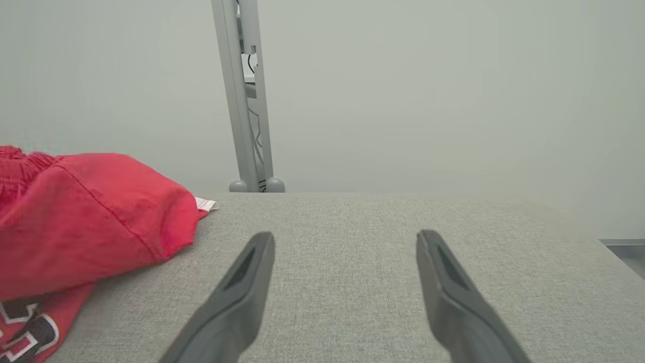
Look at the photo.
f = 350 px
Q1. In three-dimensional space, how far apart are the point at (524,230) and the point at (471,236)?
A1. Around 63 mm.

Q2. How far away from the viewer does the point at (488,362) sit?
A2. Around 64 mm.

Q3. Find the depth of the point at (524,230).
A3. Around 353 mm.

